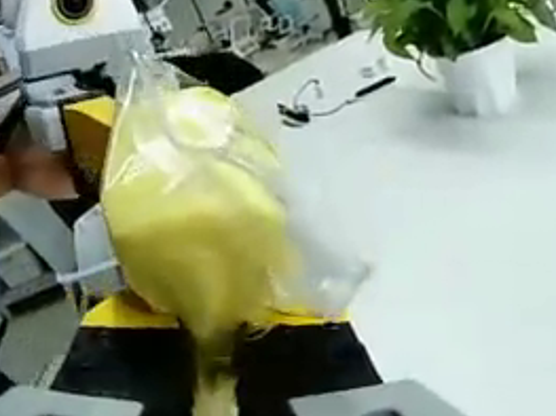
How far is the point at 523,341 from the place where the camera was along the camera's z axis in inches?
13.99

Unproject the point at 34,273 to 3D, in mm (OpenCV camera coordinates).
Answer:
(-1391, 463, 2348)

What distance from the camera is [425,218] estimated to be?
1.920 ft

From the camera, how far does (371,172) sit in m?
0.760

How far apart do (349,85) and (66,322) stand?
71.29 inches

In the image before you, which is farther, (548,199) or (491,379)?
(548,199)

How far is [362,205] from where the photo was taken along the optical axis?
2.242 ft

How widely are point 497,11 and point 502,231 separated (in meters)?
0.352

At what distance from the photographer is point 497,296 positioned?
415mm

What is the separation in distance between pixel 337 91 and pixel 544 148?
747 mm

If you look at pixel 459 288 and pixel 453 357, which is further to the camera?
pixel 459 288

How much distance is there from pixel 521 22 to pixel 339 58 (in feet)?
3.515

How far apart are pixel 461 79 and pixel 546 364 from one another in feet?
1.758

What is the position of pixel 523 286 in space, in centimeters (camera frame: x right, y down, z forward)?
(25.1, 9.6, 40.8)

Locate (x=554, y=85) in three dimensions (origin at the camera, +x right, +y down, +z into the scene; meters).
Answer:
(0.524, -0.186, 0.696)

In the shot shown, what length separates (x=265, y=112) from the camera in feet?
4.447

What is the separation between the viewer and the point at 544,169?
21.05 inches

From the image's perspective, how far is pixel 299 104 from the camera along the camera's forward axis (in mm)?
1261

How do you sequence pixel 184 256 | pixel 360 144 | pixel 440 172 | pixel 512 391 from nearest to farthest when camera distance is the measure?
pixel 184 256, pixel 512 391, pixel 440 172, pixel 360 144

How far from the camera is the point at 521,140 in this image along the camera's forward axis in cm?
62.0

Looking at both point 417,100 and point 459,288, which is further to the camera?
point 417,100

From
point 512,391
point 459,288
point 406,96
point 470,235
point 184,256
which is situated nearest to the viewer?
point 184,256

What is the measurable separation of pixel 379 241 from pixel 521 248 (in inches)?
7.63
